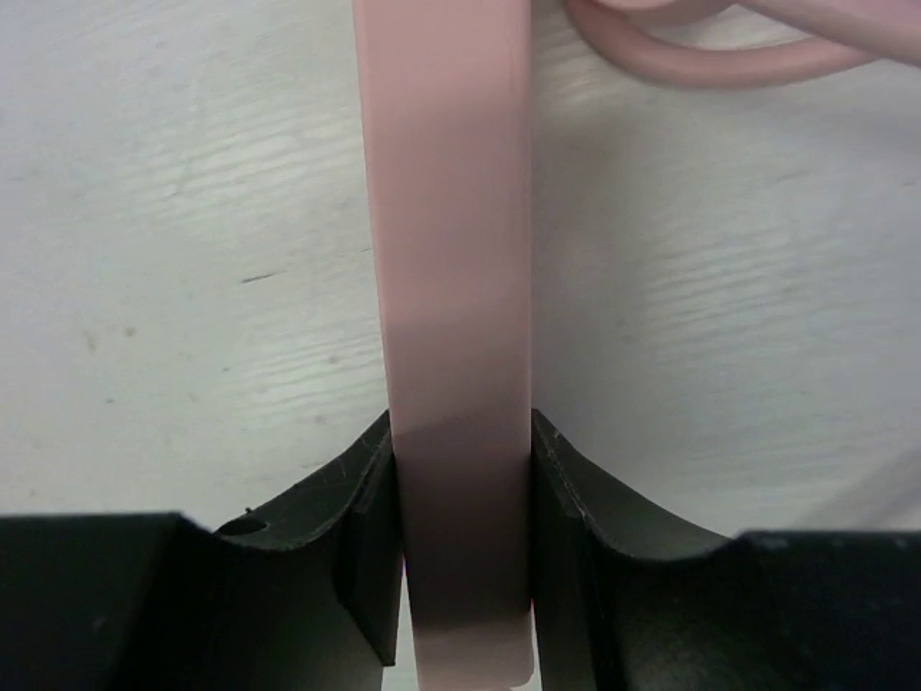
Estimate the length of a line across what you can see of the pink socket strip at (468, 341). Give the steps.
Physical size ~ 2.7 cm
Endpoints: (384, 346), (528, 339)
Size in pixels = sqrt((528 - 384)**2 + (346 - 339)**2) = 144 px
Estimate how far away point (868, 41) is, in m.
0.109
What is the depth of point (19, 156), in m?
0.153
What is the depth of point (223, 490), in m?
0.182
